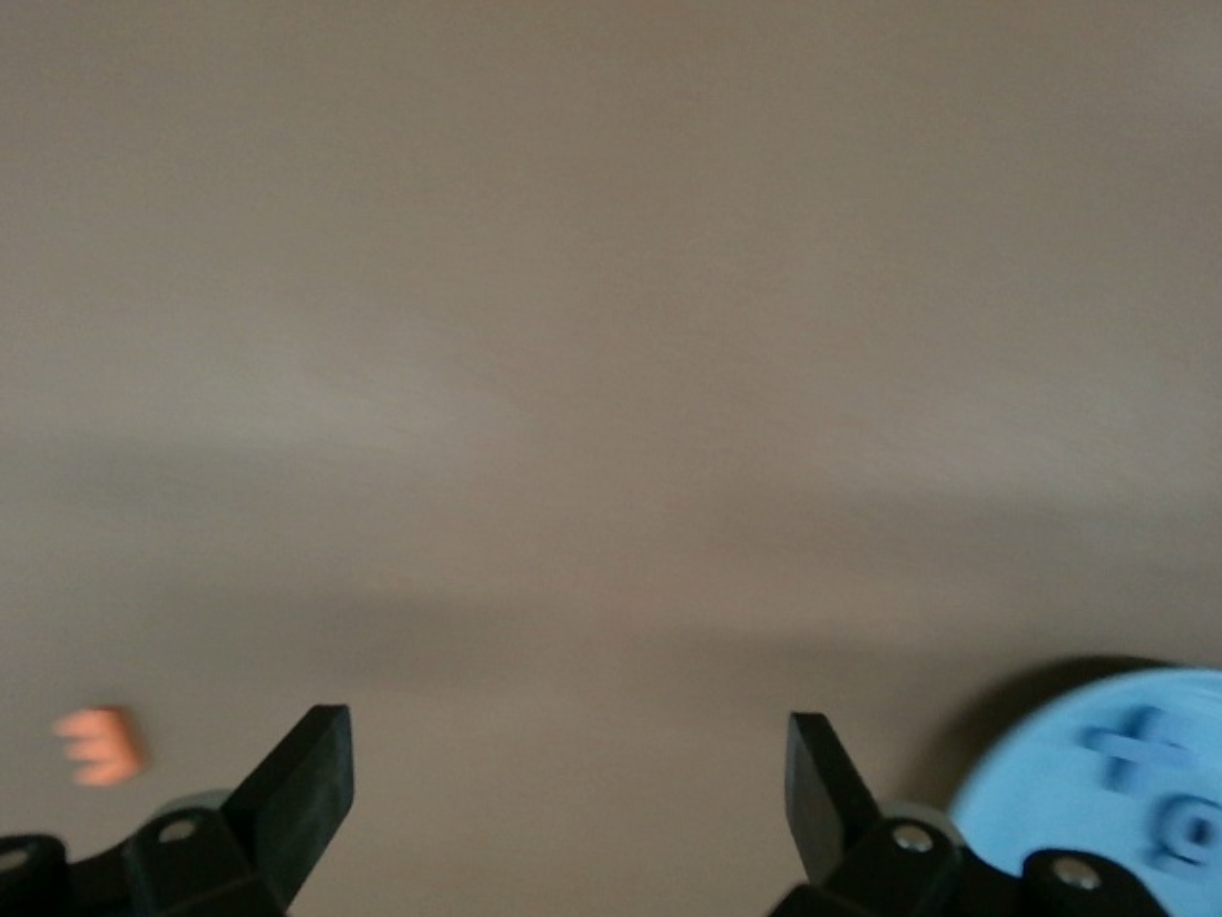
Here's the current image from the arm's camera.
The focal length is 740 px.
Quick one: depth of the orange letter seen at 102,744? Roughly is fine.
32cm
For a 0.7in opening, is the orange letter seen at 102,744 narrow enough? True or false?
false
